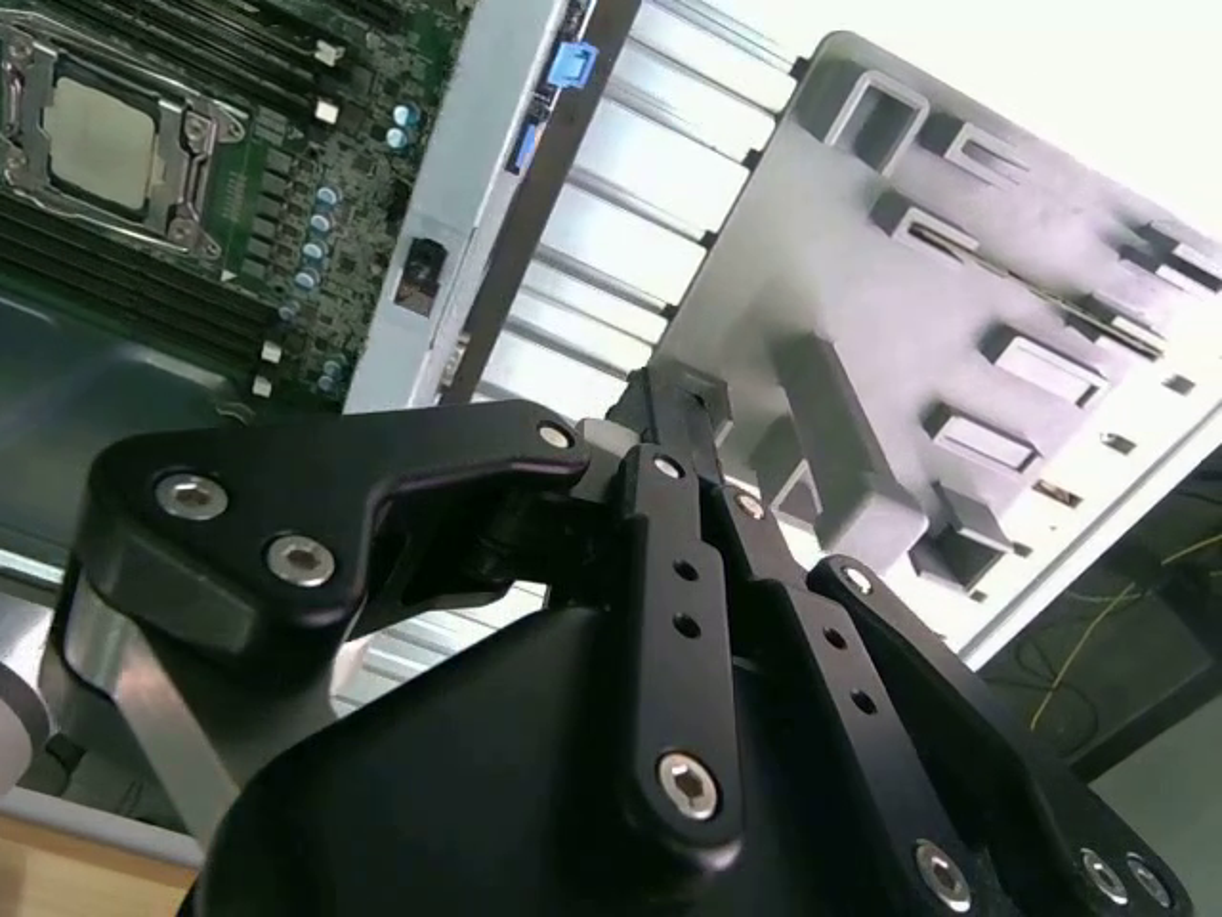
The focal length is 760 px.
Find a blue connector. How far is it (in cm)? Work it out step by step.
Pixel: (575, 62)
Edges: (563, 88), (582, 42)
Size in pixels = √((582 − 563)² + (88 − 42)²) = 50 px
Actual size ≈ 1.2 cm
Distance from the camera = focal length × actual size / size in pixels = 760 × 1.2 / 50 = 18.2 cm
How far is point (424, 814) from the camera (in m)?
0.06
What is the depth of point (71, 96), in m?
0.30
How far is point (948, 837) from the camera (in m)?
0.07
